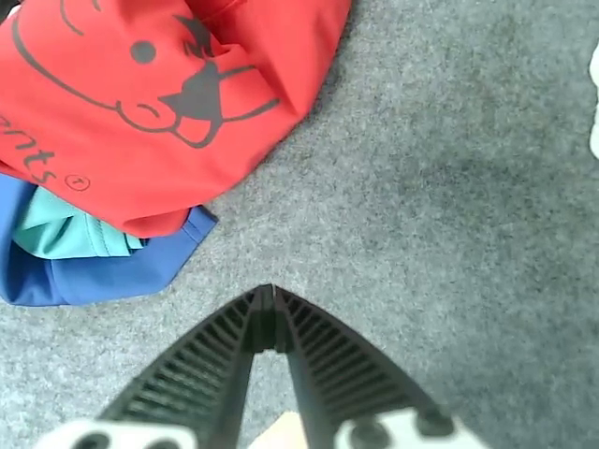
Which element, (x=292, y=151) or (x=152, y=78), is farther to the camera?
(x=292, y=151)

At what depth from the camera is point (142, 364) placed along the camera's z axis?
0.27m

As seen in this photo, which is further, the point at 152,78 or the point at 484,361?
the point at 484,361

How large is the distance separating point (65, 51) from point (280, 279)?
15.5 centimetres

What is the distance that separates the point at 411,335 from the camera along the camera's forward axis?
0.24m

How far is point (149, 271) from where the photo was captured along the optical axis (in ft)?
0.84

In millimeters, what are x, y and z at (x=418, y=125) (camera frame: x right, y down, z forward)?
(70, -57, 244)

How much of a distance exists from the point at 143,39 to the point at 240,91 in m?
0.04

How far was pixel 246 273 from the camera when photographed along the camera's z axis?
0.839 ft

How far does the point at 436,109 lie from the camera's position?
242 mm

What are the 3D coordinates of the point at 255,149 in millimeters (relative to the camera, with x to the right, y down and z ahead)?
(-21, -38, 209)

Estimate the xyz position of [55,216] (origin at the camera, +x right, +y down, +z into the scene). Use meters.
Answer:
(-0.135, -0.005, 0.236)

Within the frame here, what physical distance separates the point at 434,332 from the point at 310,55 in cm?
16.4

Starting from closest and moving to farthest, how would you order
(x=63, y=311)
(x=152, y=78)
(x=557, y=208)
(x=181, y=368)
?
(x=181, y=368) < (x=152, y=78) < (x=557, y=208) < (x=63, y=311)

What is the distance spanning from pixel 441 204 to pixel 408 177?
0.95 inches

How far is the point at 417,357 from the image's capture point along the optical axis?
24.1cm

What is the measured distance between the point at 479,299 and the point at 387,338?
56 millimetres

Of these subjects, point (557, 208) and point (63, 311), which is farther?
point (63, 311)

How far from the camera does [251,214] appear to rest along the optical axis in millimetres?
256

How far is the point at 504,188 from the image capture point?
0.24 meters

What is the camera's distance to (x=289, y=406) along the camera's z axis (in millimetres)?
247

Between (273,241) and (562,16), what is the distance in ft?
0.67

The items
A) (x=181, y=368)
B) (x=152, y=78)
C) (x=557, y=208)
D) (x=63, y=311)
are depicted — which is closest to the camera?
(x=181, y=368)
